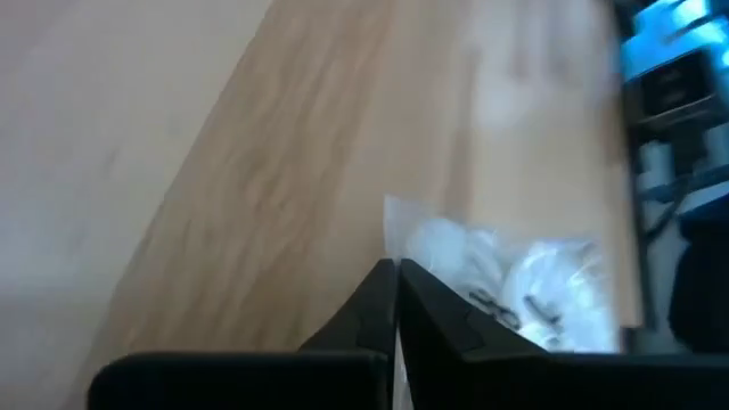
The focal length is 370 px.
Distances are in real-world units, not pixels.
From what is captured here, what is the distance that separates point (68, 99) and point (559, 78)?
23.8cm

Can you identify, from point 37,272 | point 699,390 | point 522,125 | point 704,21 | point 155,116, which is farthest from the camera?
point 704,21

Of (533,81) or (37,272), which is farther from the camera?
(533,81)

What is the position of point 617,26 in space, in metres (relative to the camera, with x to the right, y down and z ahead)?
(0.203, -0.147, 0.294)

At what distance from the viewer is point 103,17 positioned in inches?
3.95

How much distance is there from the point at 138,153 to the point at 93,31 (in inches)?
1.42

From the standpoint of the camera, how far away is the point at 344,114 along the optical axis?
0.13 metres

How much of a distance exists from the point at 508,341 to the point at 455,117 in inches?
4.71

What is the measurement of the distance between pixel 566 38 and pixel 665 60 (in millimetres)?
69

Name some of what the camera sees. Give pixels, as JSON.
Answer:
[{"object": "clear packet", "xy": [398, 216]}]

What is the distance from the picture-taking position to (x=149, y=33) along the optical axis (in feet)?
0.35

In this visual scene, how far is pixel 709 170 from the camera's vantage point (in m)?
0.22

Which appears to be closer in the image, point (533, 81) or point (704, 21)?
point (533, 81)

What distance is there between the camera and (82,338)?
8.0 centimetres

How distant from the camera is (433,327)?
6.9cm

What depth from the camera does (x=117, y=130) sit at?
3.72 inches

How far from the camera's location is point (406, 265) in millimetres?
100

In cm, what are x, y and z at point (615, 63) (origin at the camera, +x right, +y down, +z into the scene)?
(18.7, -10.9, 27.4)
